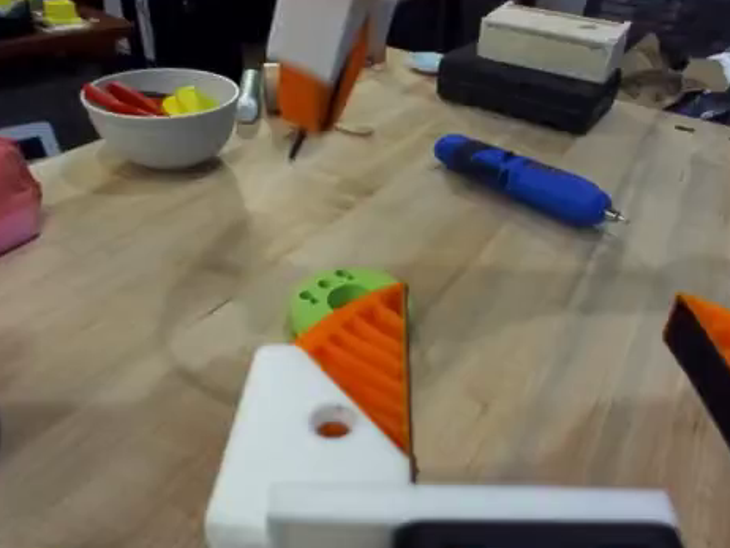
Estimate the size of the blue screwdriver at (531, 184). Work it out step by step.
Actual size ~ 21.6 cm
Edge pixels: (434, 150), (624, 217)
Apparent size = sqrt((624 - 434)**2 + (217 - 150)**2) = 201 px
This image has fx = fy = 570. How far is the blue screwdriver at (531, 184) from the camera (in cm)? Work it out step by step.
Distance = focal length * actual size / apparent size = 570 * 21.6 / 201 = 61.3 cm
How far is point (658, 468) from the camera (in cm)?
34.9
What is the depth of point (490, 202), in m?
0.604
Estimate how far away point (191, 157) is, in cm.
58.6
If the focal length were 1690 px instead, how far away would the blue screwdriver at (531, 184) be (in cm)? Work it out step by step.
Distance = focal length * actual size / apparent size = 1690 * 21.6 / 201 = 181.6 cm
